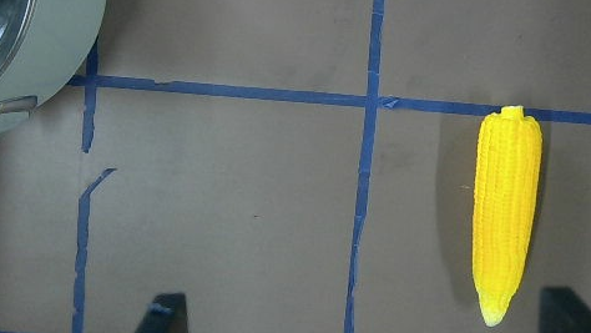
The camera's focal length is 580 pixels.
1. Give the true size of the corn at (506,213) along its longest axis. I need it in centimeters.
18.3
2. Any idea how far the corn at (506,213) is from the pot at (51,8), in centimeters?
36.6
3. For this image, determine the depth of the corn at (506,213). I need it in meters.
0.461
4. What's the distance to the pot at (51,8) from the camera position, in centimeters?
37.2
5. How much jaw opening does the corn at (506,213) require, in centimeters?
4.8
